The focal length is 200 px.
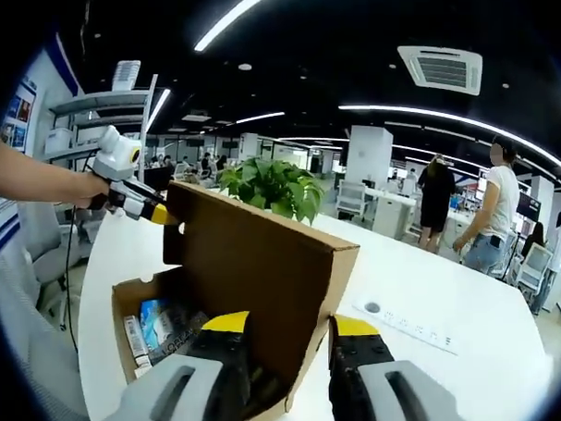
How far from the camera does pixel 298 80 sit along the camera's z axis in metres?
3.04

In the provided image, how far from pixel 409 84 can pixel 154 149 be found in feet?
22.09

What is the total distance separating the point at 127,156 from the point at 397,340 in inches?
22.85

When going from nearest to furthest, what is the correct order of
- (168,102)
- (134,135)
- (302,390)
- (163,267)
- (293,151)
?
(302,390)
(163,267)
(134,135)
(168,102)
(293,151)

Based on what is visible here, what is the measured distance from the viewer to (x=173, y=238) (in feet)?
0.96

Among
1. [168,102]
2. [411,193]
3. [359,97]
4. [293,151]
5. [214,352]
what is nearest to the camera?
[214,352]

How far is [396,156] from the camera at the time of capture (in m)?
5.43

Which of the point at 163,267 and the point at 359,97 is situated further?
the point at 359,97

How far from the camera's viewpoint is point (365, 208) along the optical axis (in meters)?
3.27

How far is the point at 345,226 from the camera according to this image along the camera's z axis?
999 millimetres

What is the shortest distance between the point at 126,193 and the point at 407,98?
4.11m

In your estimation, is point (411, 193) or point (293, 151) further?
point (293, 151)

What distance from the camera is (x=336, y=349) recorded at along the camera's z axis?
0.07m

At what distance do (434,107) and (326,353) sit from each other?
4.25 metres

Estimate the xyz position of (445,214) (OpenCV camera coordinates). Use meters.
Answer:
(2.133, 0.005, 1.882)

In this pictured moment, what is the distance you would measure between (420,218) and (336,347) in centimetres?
313.1

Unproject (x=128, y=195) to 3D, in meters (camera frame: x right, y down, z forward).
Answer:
(-0.213, -0.025, 0.214)

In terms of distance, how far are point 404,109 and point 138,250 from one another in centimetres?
438.7

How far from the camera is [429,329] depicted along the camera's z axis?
280mm

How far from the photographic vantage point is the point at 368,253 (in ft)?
2.23

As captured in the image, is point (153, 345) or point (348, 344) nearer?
point (348, 344)

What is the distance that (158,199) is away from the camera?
0.926 feet

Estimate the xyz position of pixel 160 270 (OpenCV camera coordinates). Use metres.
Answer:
(-0.329, 0.157, 0.441)
